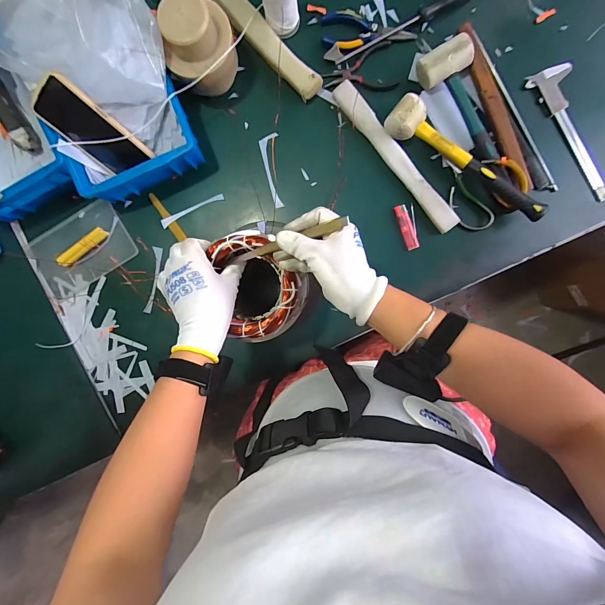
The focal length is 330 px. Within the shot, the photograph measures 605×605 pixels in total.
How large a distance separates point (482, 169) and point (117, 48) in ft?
1.82

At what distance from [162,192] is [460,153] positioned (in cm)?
50.6

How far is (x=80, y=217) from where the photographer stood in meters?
0.60

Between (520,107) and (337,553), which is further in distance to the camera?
(520,107)

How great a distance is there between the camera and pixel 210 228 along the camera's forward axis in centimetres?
58.7

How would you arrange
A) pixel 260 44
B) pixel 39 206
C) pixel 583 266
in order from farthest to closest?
pixel 583 266
pixel 39 206
pixel 260 44

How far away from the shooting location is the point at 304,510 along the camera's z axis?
19.7cm

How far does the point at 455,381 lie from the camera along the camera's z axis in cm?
31.2

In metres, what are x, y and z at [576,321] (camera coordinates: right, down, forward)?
(1.089, 0.077, 1.309)

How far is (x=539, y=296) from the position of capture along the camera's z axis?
126.9cm

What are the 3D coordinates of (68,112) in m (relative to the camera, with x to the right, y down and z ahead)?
(-0.346, -0.280, 0.486)

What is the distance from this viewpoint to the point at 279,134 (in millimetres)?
568

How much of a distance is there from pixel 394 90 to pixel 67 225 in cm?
62.4

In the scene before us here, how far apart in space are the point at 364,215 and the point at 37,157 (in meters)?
0.57

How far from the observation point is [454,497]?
18.1cm

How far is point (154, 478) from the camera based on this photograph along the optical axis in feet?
0.97

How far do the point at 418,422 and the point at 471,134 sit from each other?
47.7 centimetres

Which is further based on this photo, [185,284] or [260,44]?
[260,44]

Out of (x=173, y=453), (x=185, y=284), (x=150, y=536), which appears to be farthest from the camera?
(x=185, y=284)

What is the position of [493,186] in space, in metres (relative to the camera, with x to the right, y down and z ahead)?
(0.300, -0.182, 0.517)

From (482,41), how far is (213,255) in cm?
55.2

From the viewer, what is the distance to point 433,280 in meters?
0.57

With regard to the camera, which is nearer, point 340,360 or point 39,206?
point 340,360
